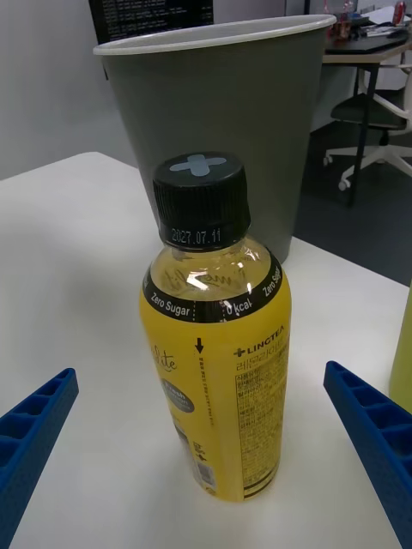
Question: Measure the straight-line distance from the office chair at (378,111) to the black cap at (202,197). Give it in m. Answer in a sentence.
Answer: The segment joining the office chair at (378,111) and the black cap at (202,197) has a length of 2.11 m.

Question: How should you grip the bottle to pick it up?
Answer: Gently around its sides, keeping it upright

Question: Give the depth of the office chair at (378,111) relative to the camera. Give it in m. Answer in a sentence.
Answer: Along the camera's viewing axis, the office chair at (378,111) is 1.78 m out.

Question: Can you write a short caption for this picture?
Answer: A yellow-labelled drink bottle stands on a white table in front of a gray bin.

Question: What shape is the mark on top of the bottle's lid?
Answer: A cross, like a plus sign

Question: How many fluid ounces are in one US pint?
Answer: 16 US fluid ounces

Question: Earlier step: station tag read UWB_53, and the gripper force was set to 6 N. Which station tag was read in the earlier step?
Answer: The station tag read was UWB_53.

